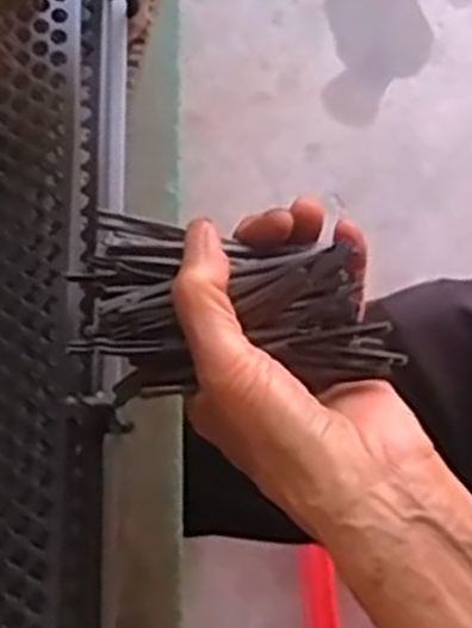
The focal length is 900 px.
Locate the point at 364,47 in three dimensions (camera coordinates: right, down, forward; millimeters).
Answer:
(170, -354, 1169)

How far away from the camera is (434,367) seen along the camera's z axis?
511mm

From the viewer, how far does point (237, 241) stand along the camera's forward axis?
1.206ft

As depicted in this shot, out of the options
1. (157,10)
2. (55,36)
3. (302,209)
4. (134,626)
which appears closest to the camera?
(302,209)

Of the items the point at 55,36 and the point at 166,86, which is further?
the point at 166,86

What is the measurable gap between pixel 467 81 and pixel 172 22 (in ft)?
2.469

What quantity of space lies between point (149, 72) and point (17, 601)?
0.975 ft

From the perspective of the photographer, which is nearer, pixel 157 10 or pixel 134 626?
pixel 134 626

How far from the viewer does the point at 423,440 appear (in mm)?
337

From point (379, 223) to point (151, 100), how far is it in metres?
0.694

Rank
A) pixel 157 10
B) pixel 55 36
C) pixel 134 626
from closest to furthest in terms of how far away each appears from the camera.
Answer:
pixel 55 36
pixel 134 626
pixel 157 10

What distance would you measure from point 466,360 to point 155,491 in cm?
18.2

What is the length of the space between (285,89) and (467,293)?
0.685 metres

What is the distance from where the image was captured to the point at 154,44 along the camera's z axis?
0.518 m

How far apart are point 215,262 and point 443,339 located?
214 millimetres

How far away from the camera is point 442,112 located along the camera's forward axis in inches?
46.26

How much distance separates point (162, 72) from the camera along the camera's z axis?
51.8cm

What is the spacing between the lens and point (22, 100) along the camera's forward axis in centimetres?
40.7

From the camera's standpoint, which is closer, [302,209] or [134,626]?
[302,209]

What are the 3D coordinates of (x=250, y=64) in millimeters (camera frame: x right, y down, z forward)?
(20, -325, 1142)

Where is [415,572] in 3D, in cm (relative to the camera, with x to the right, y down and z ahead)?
(5.8, 8.3, 31.5)

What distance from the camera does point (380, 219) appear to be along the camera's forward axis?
116.9cm

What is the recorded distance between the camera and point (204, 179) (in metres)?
1.166
